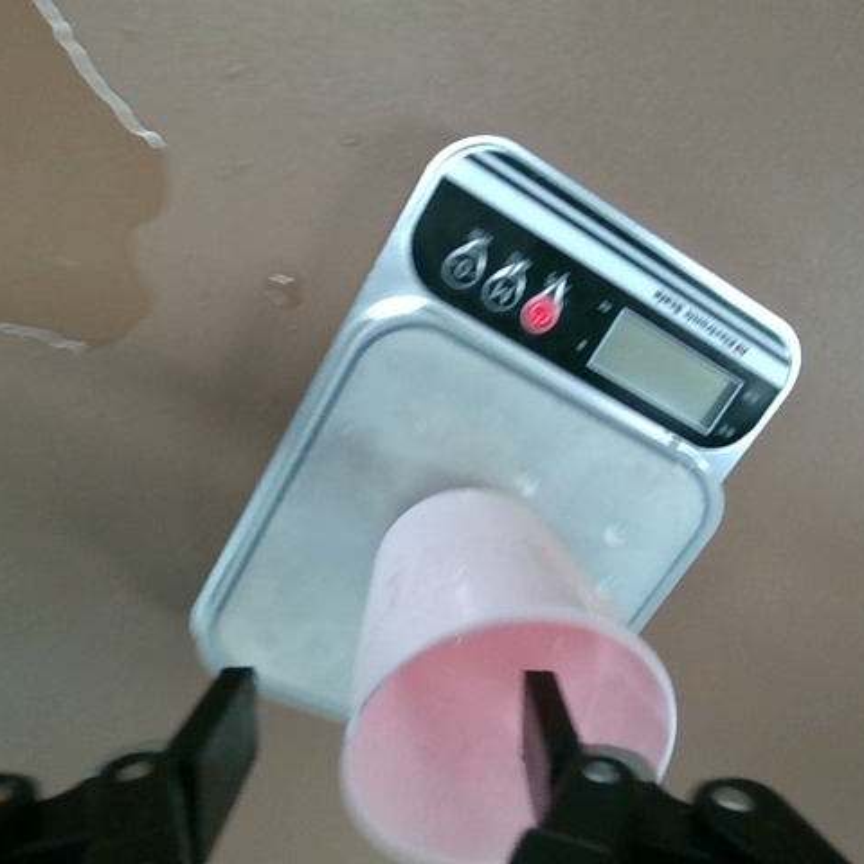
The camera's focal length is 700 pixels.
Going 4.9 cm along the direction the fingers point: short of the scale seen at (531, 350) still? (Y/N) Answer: Y.
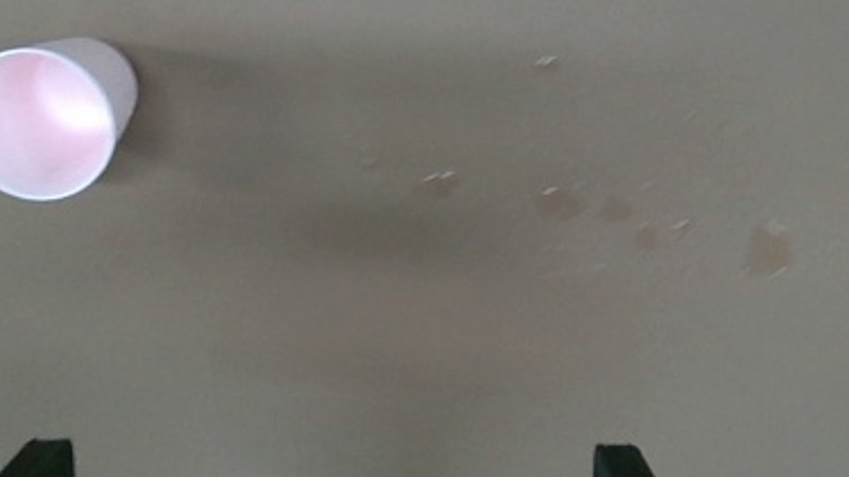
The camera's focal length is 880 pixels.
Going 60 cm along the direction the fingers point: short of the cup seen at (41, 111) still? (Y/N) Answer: N.
